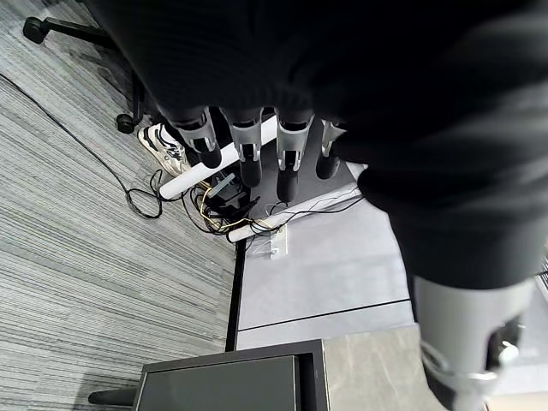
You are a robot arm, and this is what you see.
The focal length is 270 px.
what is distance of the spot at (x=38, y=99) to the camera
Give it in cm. around 72.3cm
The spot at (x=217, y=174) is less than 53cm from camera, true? no
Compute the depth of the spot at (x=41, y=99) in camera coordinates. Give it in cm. around 73.2cm
